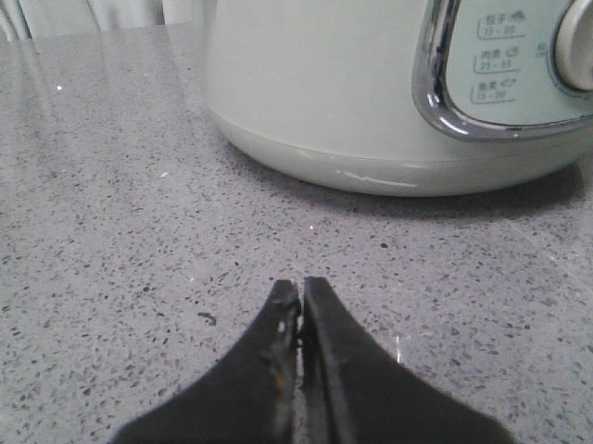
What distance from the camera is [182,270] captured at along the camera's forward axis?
0.677 ft

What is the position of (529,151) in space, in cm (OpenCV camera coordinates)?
(10.2, -2.3, 20.3)

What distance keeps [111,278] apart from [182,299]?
0.122 feet

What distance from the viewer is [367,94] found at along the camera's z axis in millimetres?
187

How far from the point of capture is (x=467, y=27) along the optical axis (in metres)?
0.161

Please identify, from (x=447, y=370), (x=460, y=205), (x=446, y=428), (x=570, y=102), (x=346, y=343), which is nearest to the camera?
(x=446, y=428)

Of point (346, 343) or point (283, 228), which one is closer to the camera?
point (346, 343)

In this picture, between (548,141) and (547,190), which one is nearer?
(548,141)

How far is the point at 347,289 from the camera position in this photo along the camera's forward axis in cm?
19.2

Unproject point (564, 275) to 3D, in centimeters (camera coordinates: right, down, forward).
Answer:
(11.2, 3.0, 19.4)

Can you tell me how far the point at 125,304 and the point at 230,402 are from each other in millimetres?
138

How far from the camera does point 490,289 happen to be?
0.619 feet

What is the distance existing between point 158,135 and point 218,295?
0.564 ft

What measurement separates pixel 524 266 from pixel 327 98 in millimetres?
112

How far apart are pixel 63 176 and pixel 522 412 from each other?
0.266 metres

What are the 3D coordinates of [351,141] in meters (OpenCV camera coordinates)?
(0.024, -0.027, 0.201)

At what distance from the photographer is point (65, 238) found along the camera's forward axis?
230mm

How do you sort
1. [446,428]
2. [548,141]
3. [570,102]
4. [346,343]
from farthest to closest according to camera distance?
[548,141] → [570,102] → [346,343] → [446,428]

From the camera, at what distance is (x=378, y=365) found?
0.075 m

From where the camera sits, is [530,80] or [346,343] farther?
[530,80]

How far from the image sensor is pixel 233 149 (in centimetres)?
30.3

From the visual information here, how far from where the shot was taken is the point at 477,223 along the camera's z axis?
22.5 cm

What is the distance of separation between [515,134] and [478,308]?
0.071 metres
